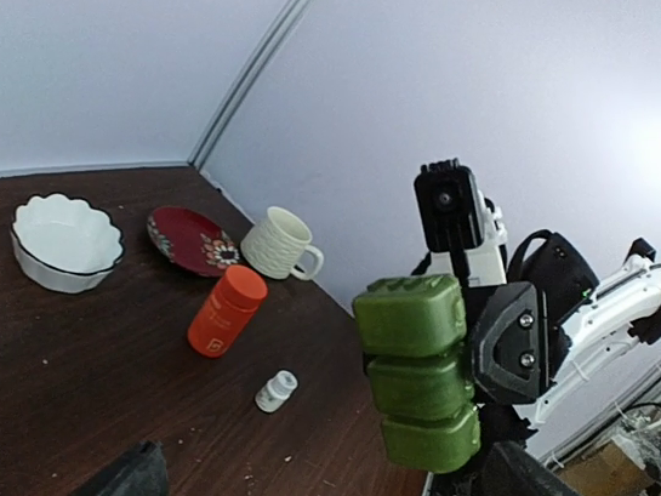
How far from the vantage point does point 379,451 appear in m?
0.499

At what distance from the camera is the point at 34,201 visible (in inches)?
15.29

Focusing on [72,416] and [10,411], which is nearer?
[10,411]

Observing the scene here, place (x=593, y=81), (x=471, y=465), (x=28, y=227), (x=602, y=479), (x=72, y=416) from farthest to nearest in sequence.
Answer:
(x=602, y=479) > (x=593, y=81) > (x=471, y=465) > (x=28, y=227) > (x=72, y=416)

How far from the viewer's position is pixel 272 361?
520 mm

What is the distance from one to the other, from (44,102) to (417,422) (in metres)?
0.593

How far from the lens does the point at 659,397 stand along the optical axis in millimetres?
584

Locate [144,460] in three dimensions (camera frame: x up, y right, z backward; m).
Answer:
(-0.051, -0.044, -0.082)

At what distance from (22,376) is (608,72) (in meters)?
0.919

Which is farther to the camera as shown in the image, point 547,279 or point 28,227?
point 28,227

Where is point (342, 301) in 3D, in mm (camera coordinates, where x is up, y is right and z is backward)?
(-108, 25, -820)

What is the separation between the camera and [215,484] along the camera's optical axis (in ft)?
1.080

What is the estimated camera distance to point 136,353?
1.282 ft

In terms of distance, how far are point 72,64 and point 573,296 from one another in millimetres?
637

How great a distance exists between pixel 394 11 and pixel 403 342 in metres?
0.728

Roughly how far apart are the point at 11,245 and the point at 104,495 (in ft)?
1.478

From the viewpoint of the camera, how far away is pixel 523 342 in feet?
0.642

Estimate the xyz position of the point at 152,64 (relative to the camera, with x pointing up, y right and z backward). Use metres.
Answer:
(0.301, -0.289, -0.579)

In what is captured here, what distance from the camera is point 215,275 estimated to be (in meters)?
0.557

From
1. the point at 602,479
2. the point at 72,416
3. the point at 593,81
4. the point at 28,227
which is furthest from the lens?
the point at 602,479

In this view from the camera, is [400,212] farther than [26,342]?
Yes

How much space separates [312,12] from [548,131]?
1.681 ft

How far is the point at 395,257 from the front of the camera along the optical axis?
76.7cm
